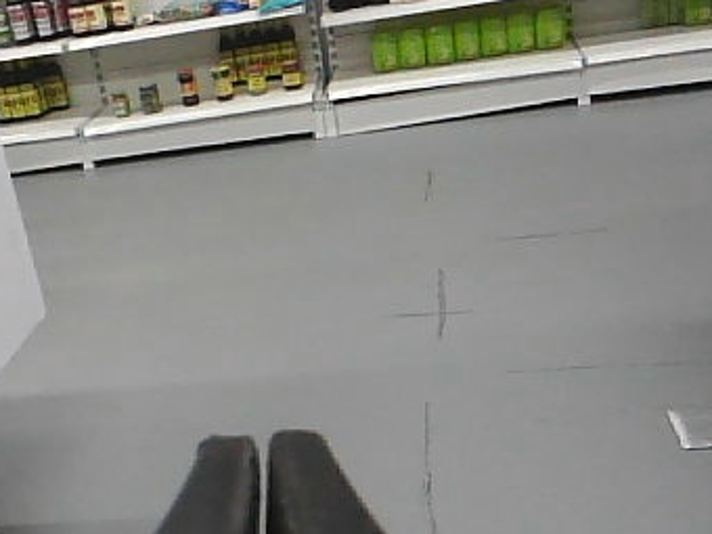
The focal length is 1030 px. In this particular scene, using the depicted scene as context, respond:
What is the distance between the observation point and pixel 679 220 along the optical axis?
2648mm

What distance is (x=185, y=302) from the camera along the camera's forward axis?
257.7 centimetres

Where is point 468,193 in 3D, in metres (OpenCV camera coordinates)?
(0.320, -0.212, 3.029)

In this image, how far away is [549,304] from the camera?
7.566 ft

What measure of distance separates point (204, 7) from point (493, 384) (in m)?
2.303

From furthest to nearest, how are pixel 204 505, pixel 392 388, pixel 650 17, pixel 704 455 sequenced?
pixel 650 17 → pixel 392 388 → pixel 704 455 → pixel 204 505

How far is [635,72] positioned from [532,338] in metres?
1.798

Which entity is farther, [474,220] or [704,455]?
[474,220]

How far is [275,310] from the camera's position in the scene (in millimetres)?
2467

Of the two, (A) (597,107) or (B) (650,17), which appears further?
(B) (650,17)

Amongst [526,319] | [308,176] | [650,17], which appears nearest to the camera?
[526,319]

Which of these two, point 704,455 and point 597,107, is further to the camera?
point 597,107

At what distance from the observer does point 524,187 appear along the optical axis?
3.018 meters

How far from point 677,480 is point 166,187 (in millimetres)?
2230

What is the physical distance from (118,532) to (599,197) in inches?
66.19

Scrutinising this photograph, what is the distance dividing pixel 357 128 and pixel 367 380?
1836 mm

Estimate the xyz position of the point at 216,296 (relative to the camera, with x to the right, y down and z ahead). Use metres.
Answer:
(-0.352, 0.075, 2.592)

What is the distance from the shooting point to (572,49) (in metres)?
3.810

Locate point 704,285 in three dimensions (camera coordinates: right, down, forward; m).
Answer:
(0.736, 0.040, 2.298)

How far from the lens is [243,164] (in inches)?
142.76

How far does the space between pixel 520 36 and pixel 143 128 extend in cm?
142.1

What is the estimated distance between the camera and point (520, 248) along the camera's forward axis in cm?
261.6

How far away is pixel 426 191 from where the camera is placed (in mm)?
3095
